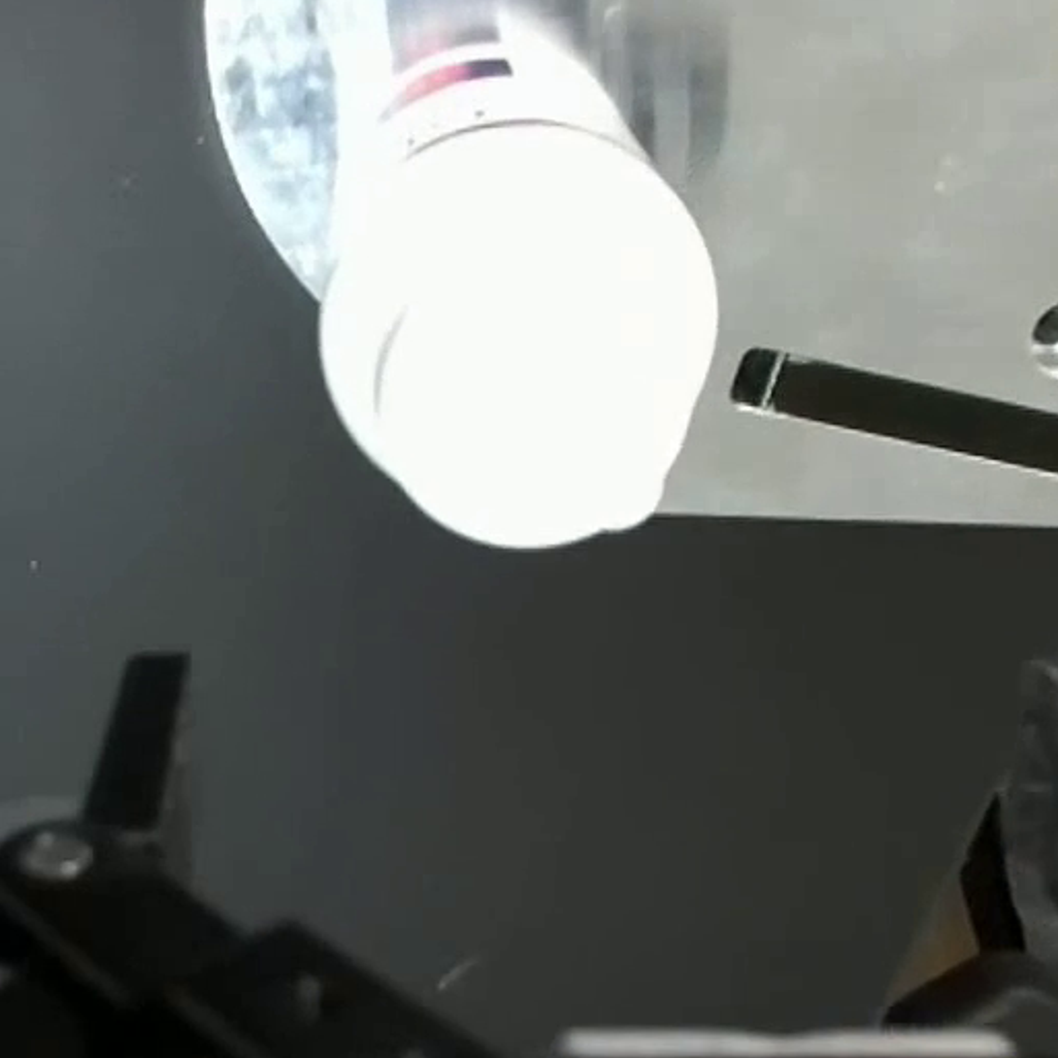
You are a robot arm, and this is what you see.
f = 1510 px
Determine the physical width of the white cap at (529, 353).
The true width of the white cap at (529, 353) is 5.1 centimetres.
How far is the white cap at (529, 353) from me, looking through this camera?
The depth of the white cap at (529, 353) is 18.9 centimetres.
Could you work out the distance between the white cap at (529, 353) and the metal plate at (920, 178)?
The distance separating the white cap at (529, 353) and the metal plate at (920, 178) is roughly 12.4 centimetres.
